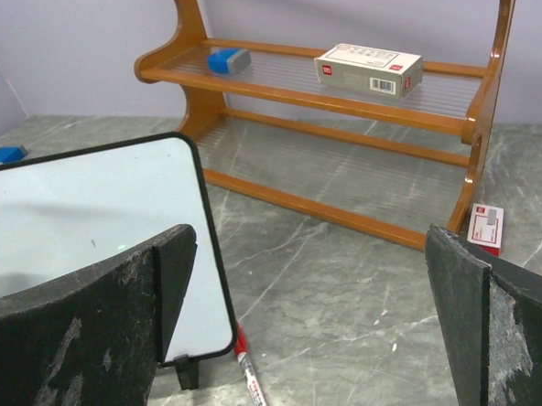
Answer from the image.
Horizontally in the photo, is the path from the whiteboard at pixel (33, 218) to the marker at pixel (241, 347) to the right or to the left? right
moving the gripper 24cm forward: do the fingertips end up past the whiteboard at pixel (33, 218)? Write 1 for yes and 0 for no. 1
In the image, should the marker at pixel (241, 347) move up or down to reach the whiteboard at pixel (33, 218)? up
